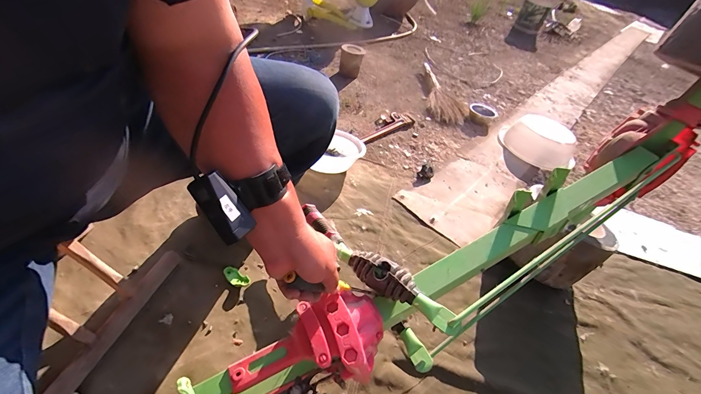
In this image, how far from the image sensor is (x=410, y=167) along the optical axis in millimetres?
1235

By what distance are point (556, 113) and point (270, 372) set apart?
6.529 ft

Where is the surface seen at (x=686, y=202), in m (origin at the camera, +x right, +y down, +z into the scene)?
(1.291, 0.021, 1.213)

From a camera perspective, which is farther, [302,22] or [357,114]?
[302,22]

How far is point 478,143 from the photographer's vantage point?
142.8 cm

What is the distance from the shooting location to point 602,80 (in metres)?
2.215

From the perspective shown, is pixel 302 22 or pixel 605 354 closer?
pixel 605 354

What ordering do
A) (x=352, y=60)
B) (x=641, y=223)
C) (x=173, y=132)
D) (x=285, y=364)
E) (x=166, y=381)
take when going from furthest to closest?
(x=352, y=60), (x=641, y=223), (x=166, y=381), (x=285, y=364), (x=173, y=132)

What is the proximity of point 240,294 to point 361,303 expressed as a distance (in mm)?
335

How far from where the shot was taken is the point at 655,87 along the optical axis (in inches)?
80.11

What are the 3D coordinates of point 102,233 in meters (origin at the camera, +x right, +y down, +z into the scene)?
(-0.572, 0.083, 0.726)

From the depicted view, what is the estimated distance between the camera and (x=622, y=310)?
83.2 centimetres

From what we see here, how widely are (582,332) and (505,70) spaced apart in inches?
86.01

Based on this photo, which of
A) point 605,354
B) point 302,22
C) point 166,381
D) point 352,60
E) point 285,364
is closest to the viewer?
point 285,364

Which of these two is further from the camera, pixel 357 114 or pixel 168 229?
pixel 357 114

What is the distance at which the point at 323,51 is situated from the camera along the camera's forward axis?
203.3cm

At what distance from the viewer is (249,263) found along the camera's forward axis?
0.773 meters

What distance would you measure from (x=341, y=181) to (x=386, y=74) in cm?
118.9

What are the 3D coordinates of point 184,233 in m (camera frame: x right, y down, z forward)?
(-0.408, 0.089, 0.776)

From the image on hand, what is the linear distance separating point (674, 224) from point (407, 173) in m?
0.959

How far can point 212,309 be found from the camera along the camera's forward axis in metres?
0.672

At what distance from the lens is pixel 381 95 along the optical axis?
167.1cm

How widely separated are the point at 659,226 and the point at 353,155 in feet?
3.585
